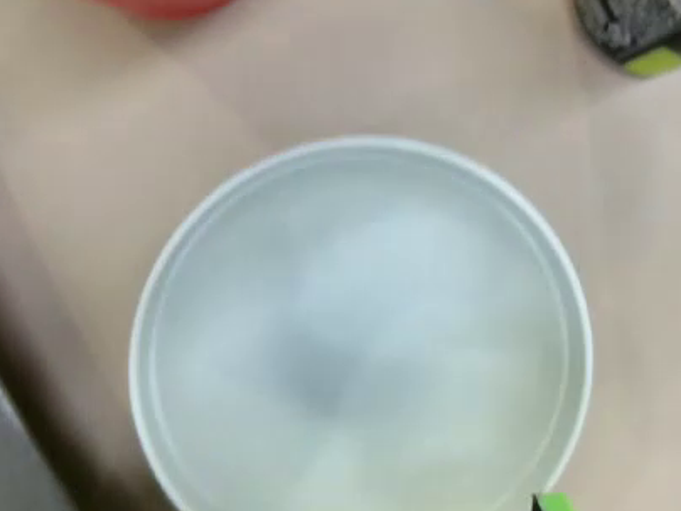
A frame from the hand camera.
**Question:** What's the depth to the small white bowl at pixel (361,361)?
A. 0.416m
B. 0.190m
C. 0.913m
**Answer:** B. 0.190m

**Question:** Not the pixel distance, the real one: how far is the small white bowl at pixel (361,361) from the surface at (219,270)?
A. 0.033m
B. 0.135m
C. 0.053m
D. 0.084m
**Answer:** C. 0.053m

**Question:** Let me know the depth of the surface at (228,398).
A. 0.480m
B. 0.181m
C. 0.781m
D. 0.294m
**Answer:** B. 0.181m

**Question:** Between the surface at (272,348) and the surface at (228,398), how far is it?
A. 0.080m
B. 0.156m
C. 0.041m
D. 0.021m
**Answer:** D. 0.021m

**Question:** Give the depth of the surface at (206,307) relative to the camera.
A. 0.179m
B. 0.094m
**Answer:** A. 0.179m

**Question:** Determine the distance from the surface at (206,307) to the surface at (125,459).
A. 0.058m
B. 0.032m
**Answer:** A. 0.058m

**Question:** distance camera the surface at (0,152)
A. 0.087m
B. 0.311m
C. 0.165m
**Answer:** C. 0.165m

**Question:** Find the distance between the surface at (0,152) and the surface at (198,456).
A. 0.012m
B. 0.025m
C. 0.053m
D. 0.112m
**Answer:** D. 0.112m

